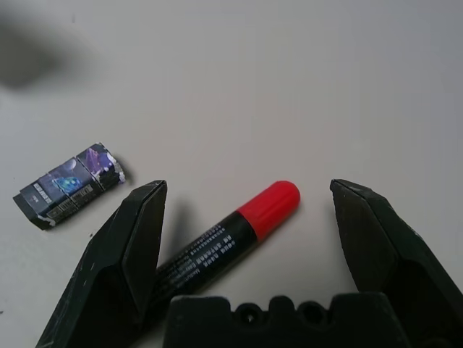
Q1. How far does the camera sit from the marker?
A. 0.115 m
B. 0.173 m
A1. A

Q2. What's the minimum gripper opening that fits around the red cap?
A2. 0.017 m

